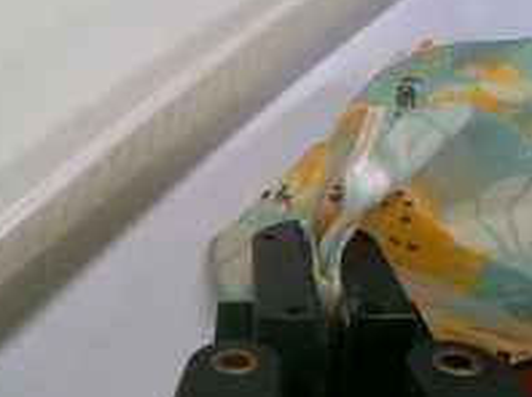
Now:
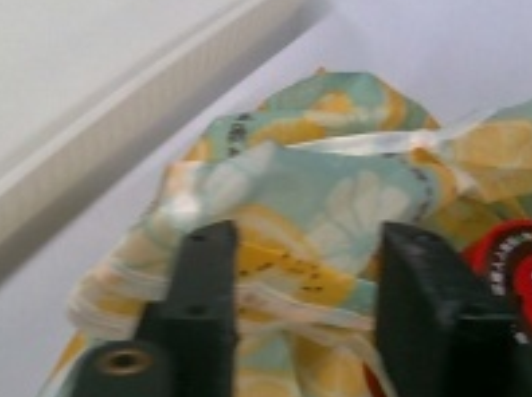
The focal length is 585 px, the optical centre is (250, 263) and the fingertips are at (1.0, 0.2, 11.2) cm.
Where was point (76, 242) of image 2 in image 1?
[153, 240]
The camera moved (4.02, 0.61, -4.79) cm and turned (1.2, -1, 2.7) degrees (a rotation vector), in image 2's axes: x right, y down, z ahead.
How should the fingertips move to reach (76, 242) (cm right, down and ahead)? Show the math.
In image 1: (153, 240)
Lens distortion: small
Corrected for the turn = (153, 240) rotated by (-1.2, 1, -2.7) degrees = (163, 257)
Shift in x = 163 − 76 = 87 px
Pixels from centre = 163 − 250 = -87 px
Depth = (focal length × move right − pixels from centre × move ahead) ÷ shift = (585 × 4.02 − (-87) × (-4.79)) ÷ 87 = (2351.7 − 416.73) ÷ 87 = 1934.97 ÷ 87 = 22.2 cm
Right of the camera = (x − centre x) × depth ÷ focal length = (76 − 250) × 22.2 ÷ 585 = -6.6 cm
Down from the camera = (y − centre y) × depth ÷ focal length = (242 − 263) × 22.2 ÷ 585 = -0.8 cm
From the fingertips = (right, down, depth) − fingertips = (-6.6, -0.8, 22.2) − (1.0, 0.2, 11.2) = (-7.6, -1.0, 11.0) cm
Between the fingers? no
